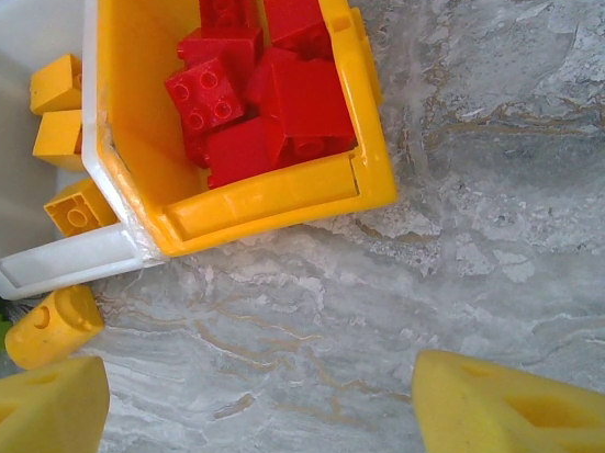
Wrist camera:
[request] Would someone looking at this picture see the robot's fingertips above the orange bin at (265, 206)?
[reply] no
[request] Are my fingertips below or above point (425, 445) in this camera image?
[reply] above
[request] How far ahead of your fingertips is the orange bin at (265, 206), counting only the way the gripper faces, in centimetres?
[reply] 11.1 cm
